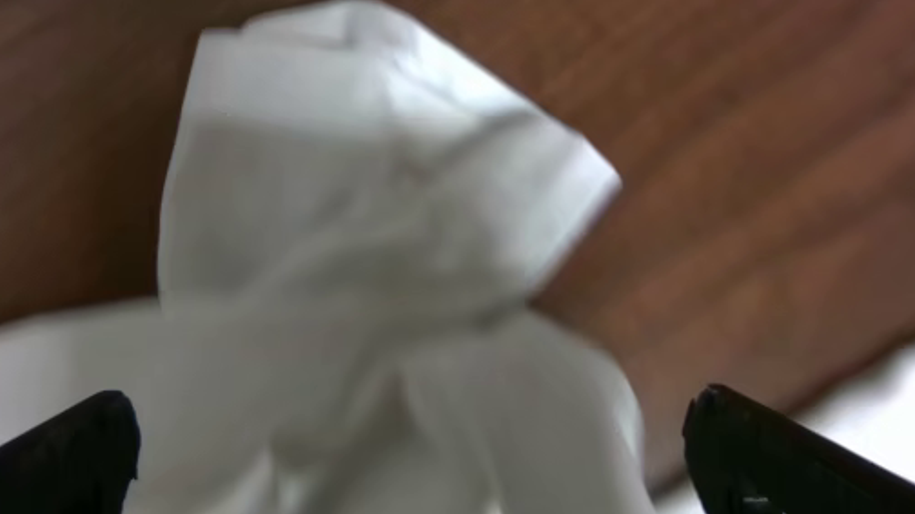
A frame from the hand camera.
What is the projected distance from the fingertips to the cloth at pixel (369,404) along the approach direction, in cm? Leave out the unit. 4.4
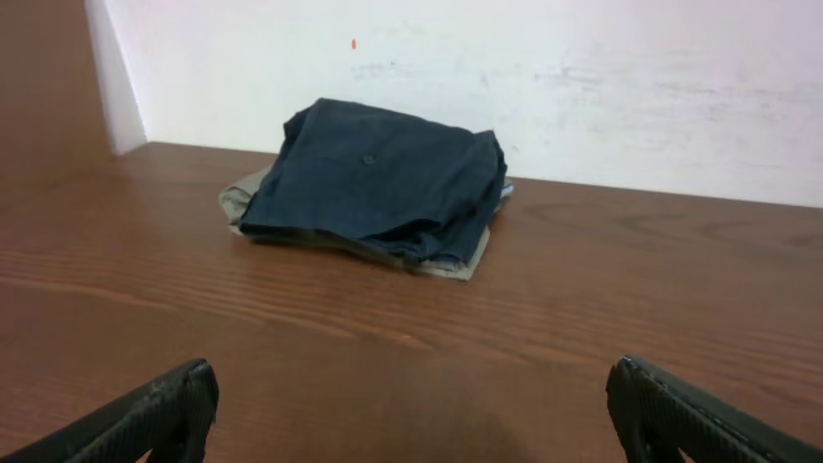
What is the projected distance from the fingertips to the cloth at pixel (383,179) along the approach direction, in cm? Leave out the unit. 34.1
